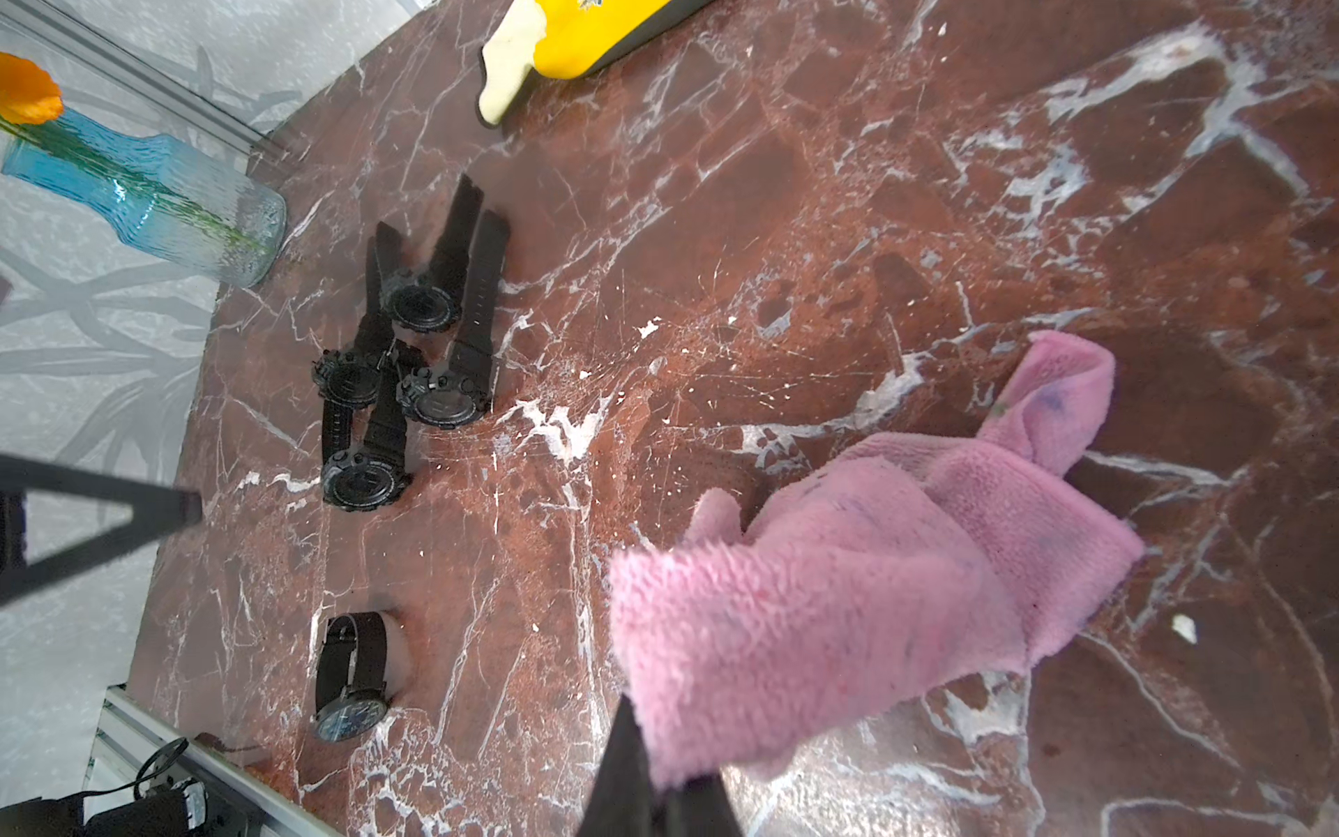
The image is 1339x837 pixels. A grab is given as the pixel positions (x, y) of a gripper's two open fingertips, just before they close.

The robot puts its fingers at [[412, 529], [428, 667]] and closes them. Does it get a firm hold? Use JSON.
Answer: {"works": false, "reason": "misses"}

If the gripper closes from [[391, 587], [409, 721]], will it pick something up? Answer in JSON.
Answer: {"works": false, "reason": "misses"}

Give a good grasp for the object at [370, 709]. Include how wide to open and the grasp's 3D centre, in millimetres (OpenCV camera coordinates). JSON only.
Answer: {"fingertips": [[365, 601], [375, 735]], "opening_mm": 83, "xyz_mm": [-198, 158, 329]}

